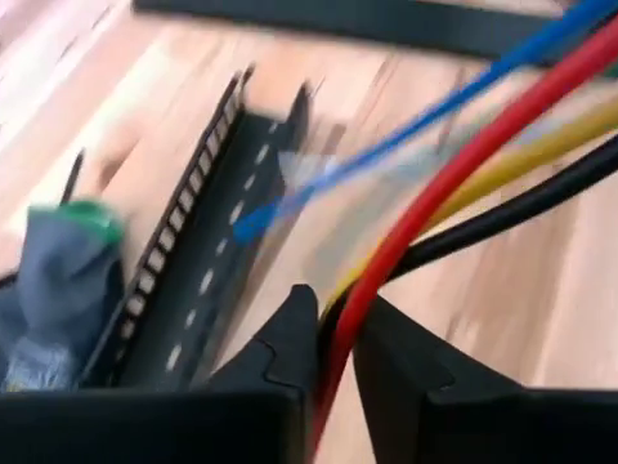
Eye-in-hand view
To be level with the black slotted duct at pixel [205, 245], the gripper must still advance 0.161 m.
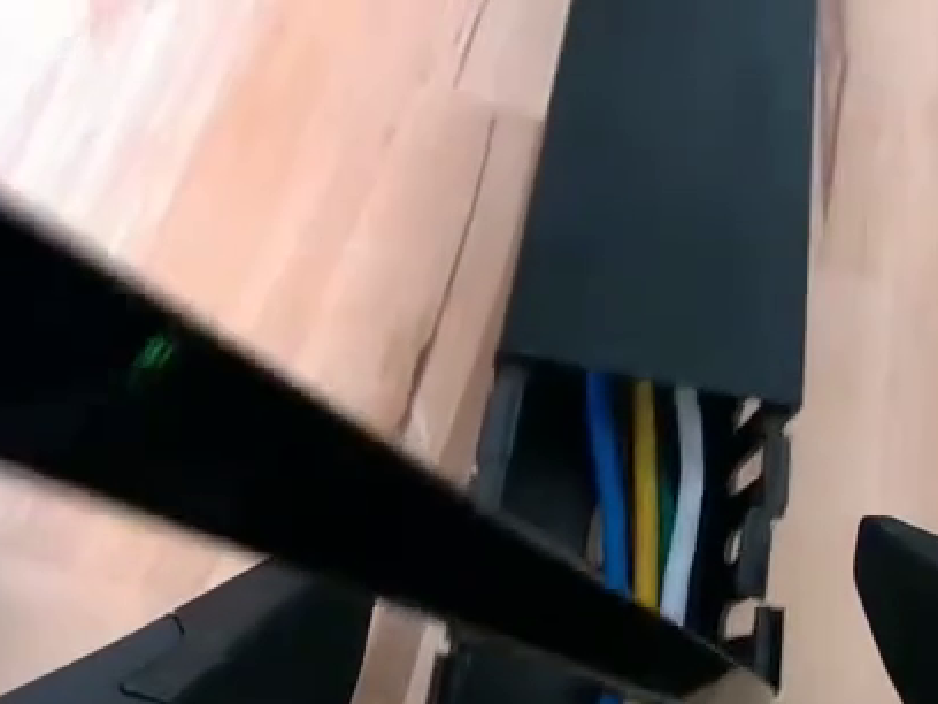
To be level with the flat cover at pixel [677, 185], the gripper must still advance 0.045 m.
